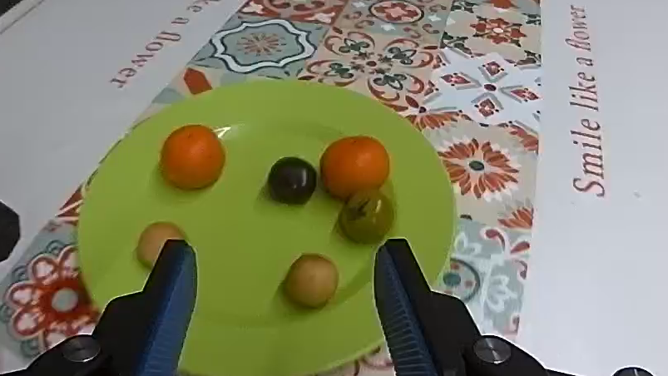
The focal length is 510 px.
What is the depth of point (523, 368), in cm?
7.1
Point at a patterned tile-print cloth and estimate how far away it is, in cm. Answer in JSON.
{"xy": [409, 0], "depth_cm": 49.4}
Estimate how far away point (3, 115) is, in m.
0.40
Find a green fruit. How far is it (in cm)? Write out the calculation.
Pixel: (368, 215)
Opposite edges: (339, 216), (393, 216)
Size in the image = 393 - 339 = 54 px
True size ≈ 2.9 cm
Depth = focal length * true size / size in the image = 510 * 2.9 / 54 = 27.4 cm
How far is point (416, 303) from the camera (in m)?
0.10
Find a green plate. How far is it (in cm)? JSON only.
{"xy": [247, 334], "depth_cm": 23.2}
